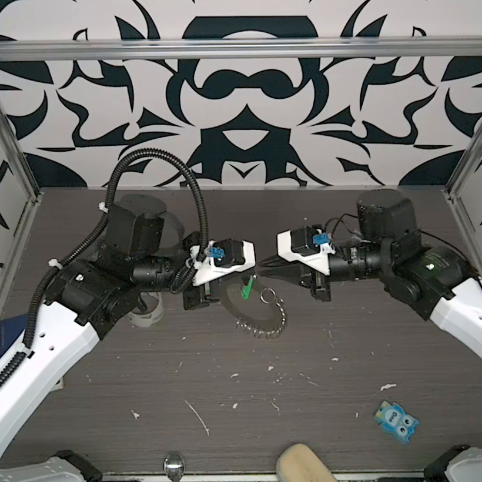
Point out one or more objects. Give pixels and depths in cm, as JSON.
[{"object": "blue owl toy", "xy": [391, 417], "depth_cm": 83.1}]
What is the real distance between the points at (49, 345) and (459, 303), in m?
0.447
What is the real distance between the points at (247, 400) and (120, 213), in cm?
52.5
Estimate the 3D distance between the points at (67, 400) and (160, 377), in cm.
19.1
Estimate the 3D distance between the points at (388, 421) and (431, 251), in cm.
42.6
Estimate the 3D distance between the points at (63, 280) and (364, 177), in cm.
97.2
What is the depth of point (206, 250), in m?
0.529
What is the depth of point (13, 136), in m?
1.124
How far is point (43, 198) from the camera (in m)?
1.217
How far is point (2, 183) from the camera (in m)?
1.119
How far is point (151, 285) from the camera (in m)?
0.572
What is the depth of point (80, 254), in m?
0.542
